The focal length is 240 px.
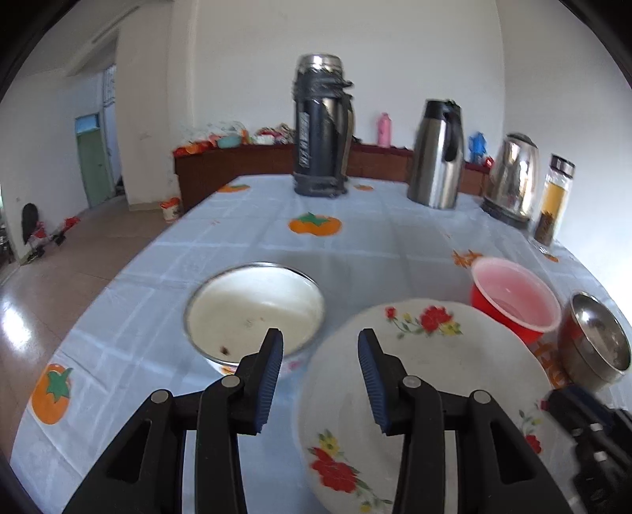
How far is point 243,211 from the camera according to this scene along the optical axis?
0.45m

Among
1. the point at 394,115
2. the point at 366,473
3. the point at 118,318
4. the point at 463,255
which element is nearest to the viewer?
the point at 366,473

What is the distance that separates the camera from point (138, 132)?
88.14 inches

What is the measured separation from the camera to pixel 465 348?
154mm

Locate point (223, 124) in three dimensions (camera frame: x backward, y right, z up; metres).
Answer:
(-2.148, -1.040, 1.617)

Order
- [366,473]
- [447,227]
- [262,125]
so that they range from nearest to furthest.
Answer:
[366,473], [447,227], [262,125]

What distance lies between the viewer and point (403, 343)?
0.16m

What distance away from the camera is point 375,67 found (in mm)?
1724

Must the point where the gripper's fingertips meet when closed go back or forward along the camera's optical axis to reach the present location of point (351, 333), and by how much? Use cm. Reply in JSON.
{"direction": "forward", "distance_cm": 2.2}

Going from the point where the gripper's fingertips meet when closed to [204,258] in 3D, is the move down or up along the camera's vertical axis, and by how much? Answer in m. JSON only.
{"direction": "up", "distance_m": 0.054}

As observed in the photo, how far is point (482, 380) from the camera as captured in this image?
0.425 feet

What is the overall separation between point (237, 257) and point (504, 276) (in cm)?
33.3

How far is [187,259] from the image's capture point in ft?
1.00

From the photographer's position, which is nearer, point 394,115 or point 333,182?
point 333,182

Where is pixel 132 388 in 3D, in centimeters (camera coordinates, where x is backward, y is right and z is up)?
(-14.2, -15.8, -9.8)

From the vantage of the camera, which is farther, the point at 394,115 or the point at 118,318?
the point at 394,115

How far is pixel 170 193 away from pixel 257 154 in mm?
1537

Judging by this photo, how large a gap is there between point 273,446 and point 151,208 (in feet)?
12.53

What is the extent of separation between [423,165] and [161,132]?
128.26 inches

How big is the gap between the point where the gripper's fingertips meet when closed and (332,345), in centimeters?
1.8

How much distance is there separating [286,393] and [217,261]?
207 mm

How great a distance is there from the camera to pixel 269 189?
57.4 centimetres

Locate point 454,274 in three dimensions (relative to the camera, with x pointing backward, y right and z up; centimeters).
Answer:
(-28.7, 17.9, -0.2)

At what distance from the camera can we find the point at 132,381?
14.8 cm

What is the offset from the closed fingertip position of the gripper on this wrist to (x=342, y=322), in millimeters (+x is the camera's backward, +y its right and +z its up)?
(-90, 22, -11)

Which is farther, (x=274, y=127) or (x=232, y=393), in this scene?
(x=274, y=127)

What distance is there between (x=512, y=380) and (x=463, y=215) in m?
0.46
